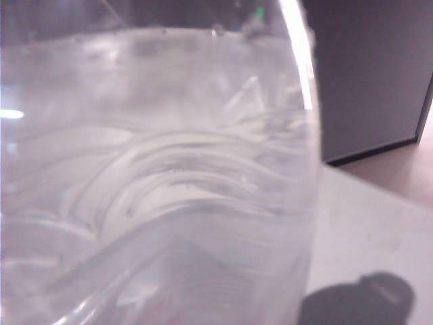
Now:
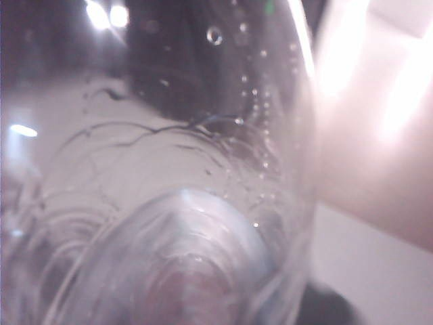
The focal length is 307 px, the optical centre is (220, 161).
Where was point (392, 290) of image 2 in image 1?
out of view
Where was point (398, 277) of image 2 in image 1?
out of view
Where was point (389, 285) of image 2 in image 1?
out of view
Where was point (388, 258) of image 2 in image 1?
out of view
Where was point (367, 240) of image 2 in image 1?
out of view
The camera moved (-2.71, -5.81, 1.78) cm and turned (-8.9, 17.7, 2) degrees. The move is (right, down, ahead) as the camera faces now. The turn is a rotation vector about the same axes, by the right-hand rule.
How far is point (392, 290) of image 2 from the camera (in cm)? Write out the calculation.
Same point in image 1: out of view, so can't triangulate
Estimated depth ≈ 26.8 cm
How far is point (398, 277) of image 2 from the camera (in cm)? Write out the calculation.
Same point in image 1: out of view, so can't triangulate
Estimated depth ≈ 27.9 cm
